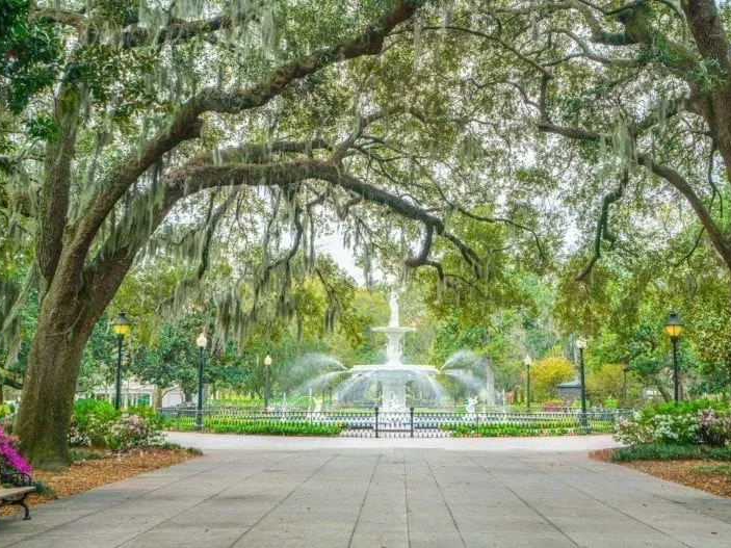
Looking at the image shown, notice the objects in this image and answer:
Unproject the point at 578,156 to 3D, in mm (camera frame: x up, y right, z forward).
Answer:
(2685, 4872, 15662)

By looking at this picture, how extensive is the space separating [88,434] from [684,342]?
26.8 metres

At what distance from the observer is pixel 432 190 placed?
55.1 ft

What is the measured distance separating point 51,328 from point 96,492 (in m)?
3.23

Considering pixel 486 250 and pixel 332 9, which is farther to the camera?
pixel 486 250

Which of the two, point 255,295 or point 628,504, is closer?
point 628,504

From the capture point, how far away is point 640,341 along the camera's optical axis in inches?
1315

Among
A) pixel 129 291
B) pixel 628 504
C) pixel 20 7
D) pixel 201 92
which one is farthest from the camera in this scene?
pixel 129 291

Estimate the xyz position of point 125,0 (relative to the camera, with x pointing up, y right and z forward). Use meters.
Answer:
(3.93, -3.45, 9.90)

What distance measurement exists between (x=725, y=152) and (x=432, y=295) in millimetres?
8630

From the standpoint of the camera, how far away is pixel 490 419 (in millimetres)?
24252

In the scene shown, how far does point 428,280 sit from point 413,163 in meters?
4.07

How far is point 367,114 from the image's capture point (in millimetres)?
14391

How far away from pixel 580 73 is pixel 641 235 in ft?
15.1

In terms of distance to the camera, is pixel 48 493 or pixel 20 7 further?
pixel 48 493

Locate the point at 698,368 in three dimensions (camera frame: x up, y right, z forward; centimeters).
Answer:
(-432, 1519, 3124)

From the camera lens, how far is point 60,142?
1175 centimetres

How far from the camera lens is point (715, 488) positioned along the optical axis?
10059 mm

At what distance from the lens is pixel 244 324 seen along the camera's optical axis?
1696cm

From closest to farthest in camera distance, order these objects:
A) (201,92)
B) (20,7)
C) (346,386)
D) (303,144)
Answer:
(20,7) → (201,92) → (303,144) → (346,386)

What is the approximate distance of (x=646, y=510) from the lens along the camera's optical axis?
8.11 meters

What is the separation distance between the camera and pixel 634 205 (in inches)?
650

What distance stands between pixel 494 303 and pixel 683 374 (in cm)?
2681
